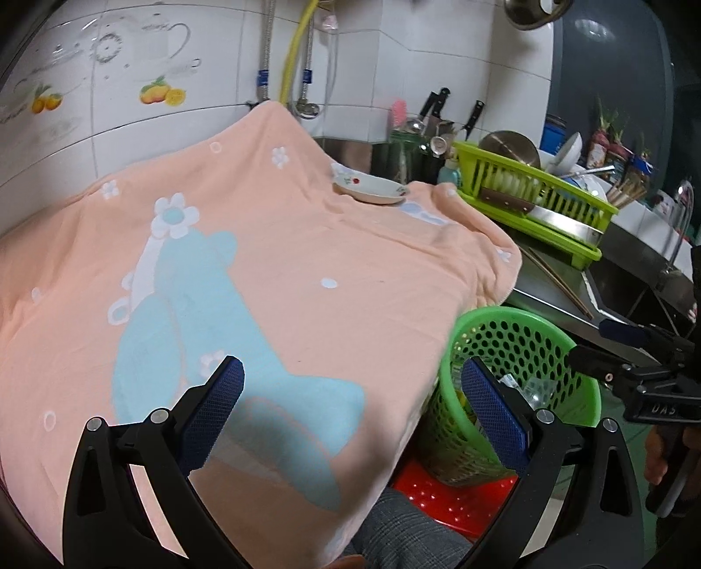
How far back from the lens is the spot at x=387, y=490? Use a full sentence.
The estimated depth of the spot at x=387, y=490 from the camera is 10.8 in.

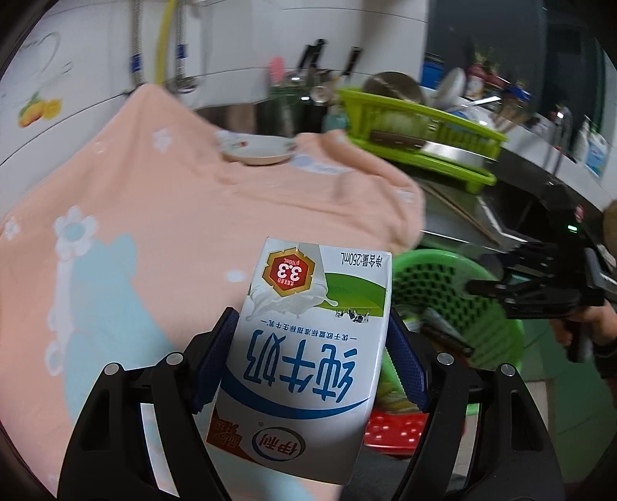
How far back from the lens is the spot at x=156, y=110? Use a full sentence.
The estimated depth of the spot at x=156, y=110 from the camera is 13.4 in.

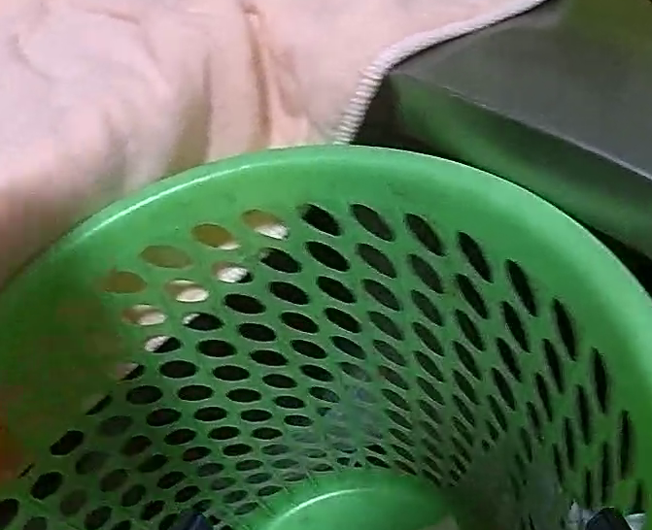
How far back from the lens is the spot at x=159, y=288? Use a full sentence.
The estimated depth of the spot at x=159, y=288 from the camera is 10.4 in.

